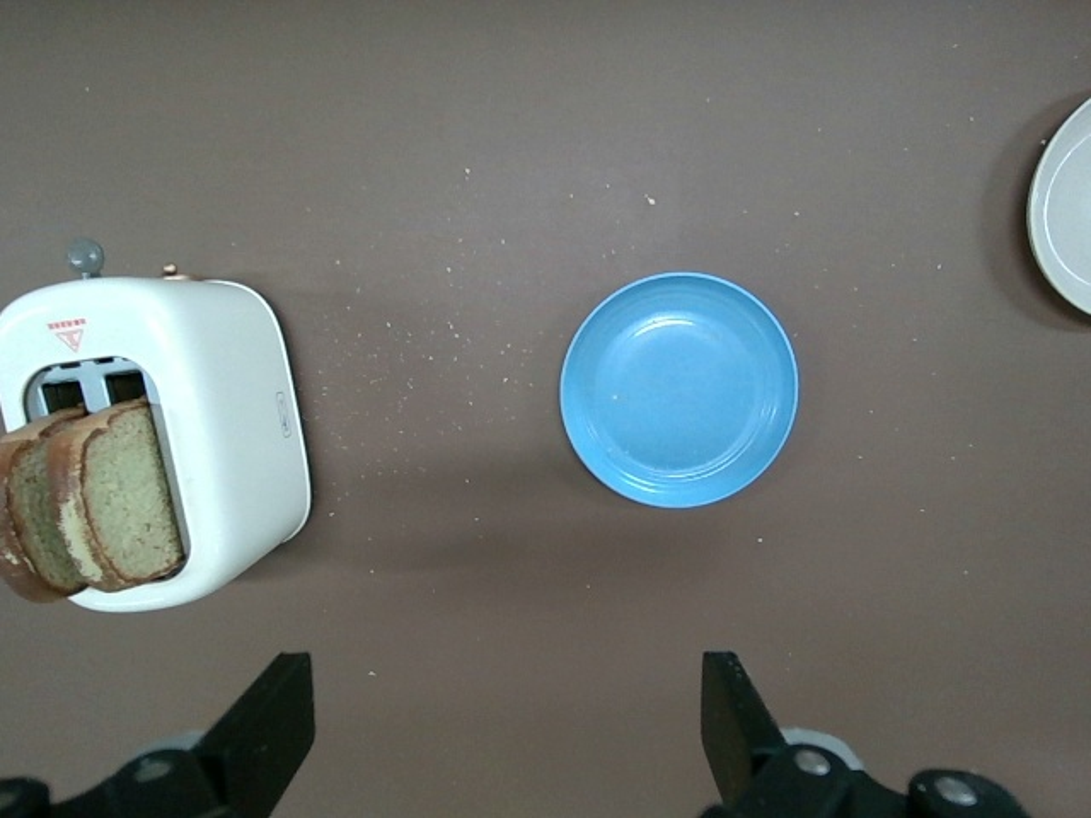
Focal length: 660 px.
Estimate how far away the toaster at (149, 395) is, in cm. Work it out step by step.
Actual span ≈ 21.3 cm
Opposite edges: (105, 278), (222, 586)
Span in the image = √((222 - 105)² + (586 - 278)²) = 329 px
Depth = focal length · actual span / span in the image = 660 · 21.3 / 329 = 42.7 cm
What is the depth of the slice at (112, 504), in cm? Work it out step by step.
Actual span ≈ 10.3 cm
Opposite edges: (92, 415), (131, 586)
Span in the image = √((131 - 92)² + (586 - 415)²) = 175 px
Depth = focal length · actual span / span in the image = 660 · 10.3 / 175 = 38.8 cm
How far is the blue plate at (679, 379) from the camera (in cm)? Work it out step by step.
Actual span ≈ 19.6 cm
Opposite edges: (561, 390), (796, 390)
Span in the image = 796 - 561 = 235 px
Depth = focal length · actual span / span in the image = 660 · 19.6 / 235 = 55.0 cm
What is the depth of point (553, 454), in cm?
58.5
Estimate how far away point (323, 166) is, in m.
0.549
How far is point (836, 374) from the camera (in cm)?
57.1
